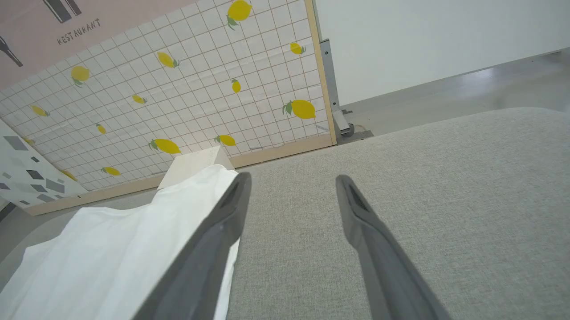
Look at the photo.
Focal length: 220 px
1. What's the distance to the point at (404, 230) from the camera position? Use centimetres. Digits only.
22.5
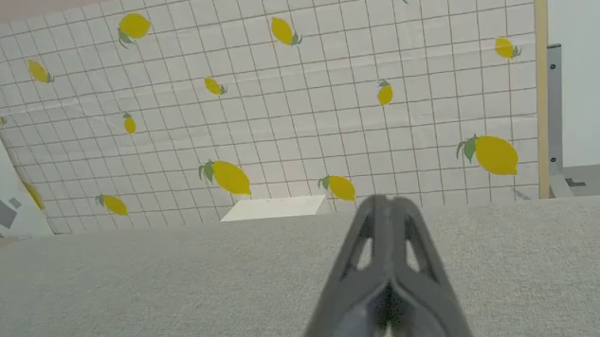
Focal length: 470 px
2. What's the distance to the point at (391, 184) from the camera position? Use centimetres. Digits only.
98.2
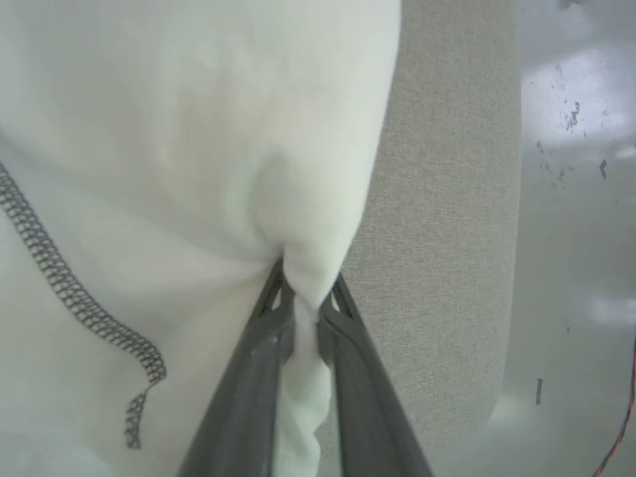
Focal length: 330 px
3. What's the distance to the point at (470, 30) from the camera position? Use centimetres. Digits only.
22.7
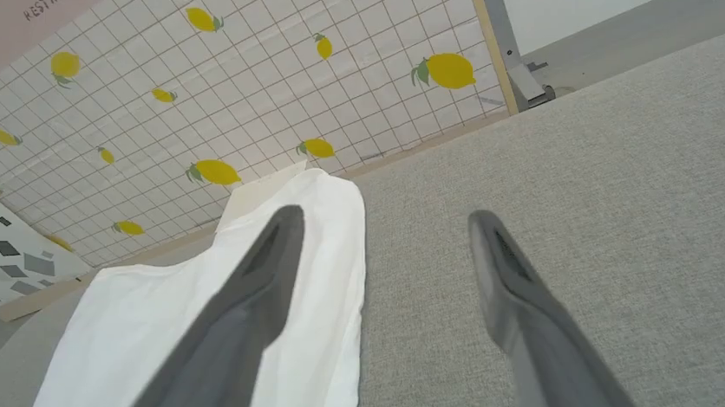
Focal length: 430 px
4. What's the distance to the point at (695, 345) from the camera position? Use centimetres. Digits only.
19.0
